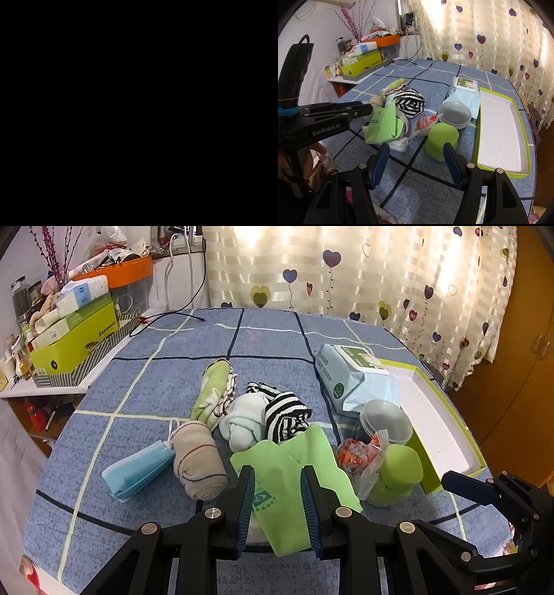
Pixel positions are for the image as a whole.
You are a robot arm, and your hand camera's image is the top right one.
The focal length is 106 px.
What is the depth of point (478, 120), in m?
0.227
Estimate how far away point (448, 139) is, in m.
0.159
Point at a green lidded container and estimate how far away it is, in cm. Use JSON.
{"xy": [441, 139], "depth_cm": 16.1}
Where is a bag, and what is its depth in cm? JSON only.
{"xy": [383, 125], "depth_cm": 18.2}
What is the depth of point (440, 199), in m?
0.136
